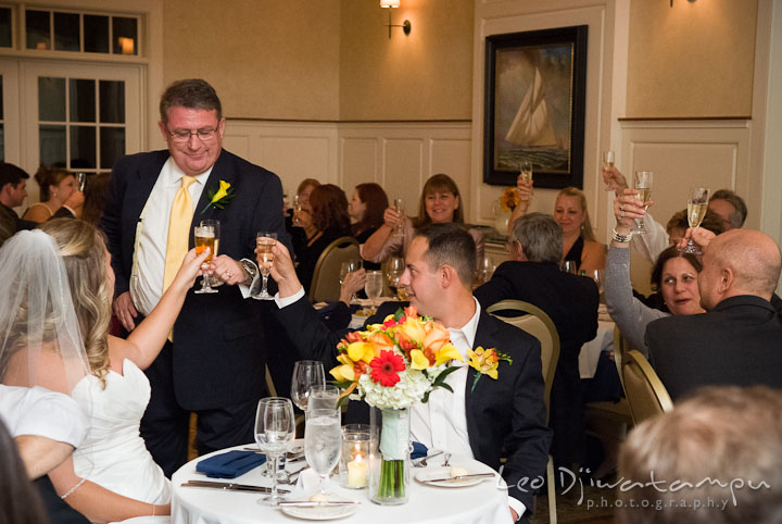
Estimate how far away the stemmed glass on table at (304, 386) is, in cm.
258.4
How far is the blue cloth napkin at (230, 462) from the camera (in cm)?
251.4
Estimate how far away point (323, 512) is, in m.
2.18
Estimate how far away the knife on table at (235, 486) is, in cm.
237.1
